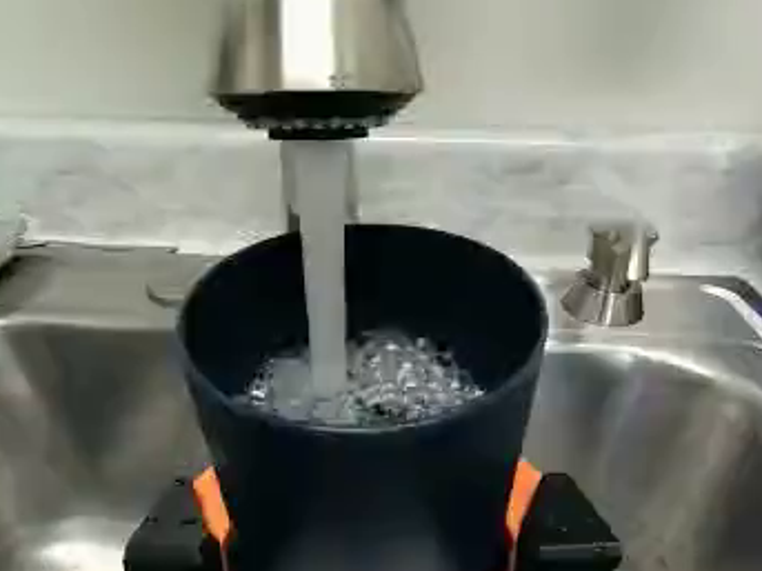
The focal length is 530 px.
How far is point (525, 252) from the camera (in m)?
0.427
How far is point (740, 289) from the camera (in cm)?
38.3
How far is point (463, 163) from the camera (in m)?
0.397
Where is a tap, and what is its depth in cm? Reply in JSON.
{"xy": [603, 294], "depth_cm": 34.5}
